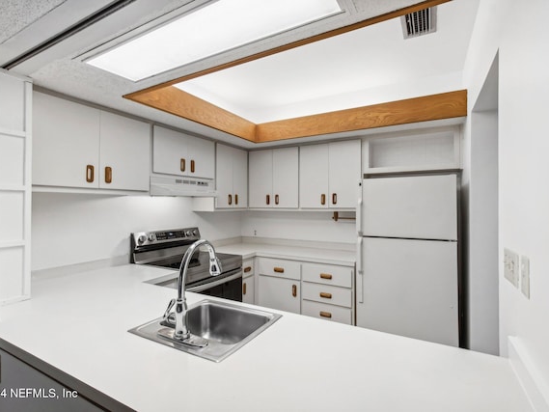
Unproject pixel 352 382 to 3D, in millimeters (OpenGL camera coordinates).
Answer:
(234, -527, -848)

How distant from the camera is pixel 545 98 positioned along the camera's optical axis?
2.09 ft

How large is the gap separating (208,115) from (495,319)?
102 inches

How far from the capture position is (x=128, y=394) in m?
0.81

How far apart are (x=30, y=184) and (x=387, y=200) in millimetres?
2414

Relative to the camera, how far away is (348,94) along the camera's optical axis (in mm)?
2900

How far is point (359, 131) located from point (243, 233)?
2.10 meters

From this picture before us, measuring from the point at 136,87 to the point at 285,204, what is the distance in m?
1.99

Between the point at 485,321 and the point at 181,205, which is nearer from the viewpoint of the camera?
the point at 485,321

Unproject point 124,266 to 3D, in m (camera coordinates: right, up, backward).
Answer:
(-1.26, -0.51, -2.43)

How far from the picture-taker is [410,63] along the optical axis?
2.25m

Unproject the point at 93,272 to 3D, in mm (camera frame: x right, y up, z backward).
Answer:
(-1389, -510, -2215)

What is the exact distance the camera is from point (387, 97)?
8.87 feet

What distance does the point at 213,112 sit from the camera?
2624 mm

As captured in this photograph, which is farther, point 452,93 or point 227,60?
point 452,93

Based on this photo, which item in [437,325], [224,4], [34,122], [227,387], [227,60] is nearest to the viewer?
[227,387]

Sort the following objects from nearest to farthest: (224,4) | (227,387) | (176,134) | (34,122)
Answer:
(227,387)
(224,4)
(34,122)
(176,134)

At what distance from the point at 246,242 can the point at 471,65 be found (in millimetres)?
3037

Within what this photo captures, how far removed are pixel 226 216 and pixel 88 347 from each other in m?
2.68

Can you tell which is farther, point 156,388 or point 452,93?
point 452,93

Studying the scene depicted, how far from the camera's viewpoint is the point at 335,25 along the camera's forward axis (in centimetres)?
118

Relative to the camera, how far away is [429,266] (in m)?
2.18

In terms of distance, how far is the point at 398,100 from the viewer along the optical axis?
2.50m
